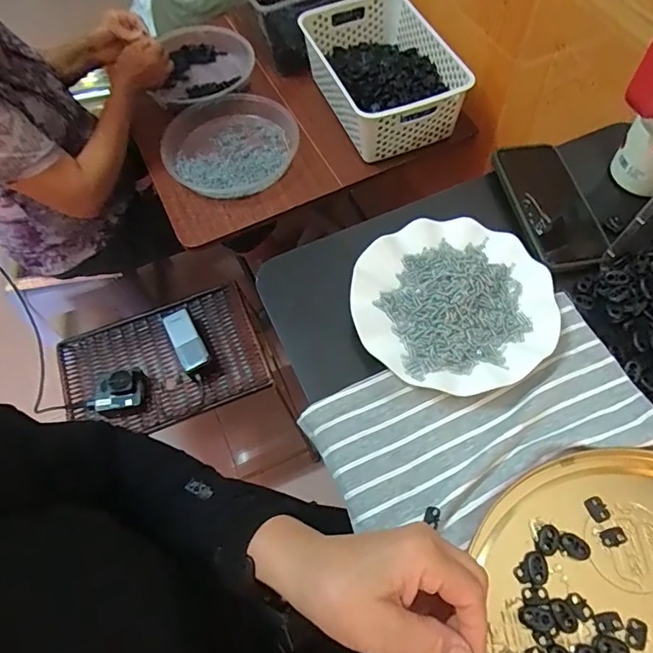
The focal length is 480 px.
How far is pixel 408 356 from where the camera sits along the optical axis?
42.0cm

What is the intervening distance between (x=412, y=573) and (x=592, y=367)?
0.265 meters

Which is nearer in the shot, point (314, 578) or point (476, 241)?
point (314, 578)

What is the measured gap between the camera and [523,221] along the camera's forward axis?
1.774 ft

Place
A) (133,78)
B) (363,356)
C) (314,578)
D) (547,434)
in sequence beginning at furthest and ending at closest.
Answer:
(133,78)
(363,356)
(547,434)
(314,578)

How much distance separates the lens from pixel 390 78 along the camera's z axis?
84.3 cm

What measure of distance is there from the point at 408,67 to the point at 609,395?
68.8 centimetres

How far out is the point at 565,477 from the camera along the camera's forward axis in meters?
0.376

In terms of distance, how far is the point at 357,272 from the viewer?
46.0 centimetres

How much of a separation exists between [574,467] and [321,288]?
29.6cm

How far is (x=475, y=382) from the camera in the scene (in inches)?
15.97

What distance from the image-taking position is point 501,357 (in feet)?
1.362

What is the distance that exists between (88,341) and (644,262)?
93.2 cm

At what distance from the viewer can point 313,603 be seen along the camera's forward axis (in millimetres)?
275

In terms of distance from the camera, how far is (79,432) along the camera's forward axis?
14.96 inches

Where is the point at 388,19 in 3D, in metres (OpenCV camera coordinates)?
(0.122, -0.595, 0.923)

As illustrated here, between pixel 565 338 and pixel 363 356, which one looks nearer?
pixel 565 338

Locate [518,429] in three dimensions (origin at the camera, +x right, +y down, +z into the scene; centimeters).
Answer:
(16.2, 8.7, 39.5)

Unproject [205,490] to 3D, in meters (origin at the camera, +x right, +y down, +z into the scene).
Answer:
(-0.087, 0.119, 0.350)

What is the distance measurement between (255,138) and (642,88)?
64.8 cm

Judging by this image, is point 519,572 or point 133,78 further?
point 133,78

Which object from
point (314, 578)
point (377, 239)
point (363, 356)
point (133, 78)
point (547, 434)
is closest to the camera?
point (314, 578)

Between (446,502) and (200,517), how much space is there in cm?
18.7
